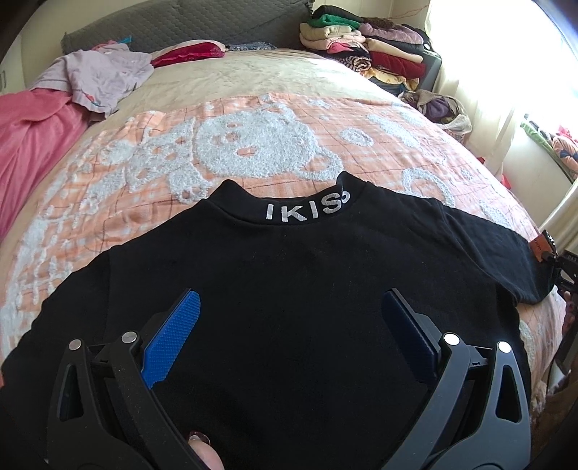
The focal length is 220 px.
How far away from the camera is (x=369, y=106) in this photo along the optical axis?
1.630 ft

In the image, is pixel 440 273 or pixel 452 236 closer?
pixel 440 273

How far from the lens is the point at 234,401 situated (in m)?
0.103

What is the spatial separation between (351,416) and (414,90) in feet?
6.281

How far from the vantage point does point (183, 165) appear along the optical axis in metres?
0.256

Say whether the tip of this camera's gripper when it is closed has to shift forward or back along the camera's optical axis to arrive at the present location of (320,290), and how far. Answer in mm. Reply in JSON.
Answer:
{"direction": "forward", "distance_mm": 29}

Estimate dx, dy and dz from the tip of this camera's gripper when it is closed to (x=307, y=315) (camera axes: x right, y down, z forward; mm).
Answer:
(14, 24, 17)

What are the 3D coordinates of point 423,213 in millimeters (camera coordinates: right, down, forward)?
(155, -20, 223)

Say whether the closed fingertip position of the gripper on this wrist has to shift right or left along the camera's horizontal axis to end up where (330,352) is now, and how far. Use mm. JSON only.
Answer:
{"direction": "right", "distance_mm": 28}

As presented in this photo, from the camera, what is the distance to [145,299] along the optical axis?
0.134m

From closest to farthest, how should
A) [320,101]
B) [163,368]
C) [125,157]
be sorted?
[163,368] → [125,157] → [320,101]

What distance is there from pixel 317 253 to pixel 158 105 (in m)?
0.544

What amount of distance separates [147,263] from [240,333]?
0.302 ft

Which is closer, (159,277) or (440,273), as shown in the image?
(159,277)

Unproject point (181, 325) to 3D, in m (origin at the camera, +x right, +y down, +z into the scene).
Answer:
(-0.049, 0.043, 0.086)

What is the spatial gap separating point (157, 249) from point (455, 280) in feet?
0.912

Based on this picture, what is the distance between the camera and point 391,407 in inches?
4.11

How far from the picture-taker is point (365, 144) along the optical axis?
337 mm

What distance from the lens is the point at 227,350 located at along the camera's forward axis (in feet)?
0.411

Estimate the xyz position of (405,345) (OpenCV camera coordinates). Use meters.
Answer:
(0.050, 0.049, 0.077)

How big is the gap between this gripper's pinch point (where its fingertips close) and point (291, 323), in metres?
0.031

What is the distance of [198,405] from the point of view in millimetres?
98

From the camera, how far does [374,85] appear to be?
70.0 centimetres

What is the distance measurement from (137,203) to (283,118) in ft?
0.931

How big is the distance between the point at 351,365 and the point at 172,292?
0.445 ft

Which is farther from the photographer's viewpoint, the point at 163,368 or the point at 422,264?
the point at 422,264

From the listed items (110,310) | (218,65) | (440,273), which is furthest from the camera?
(218,65)
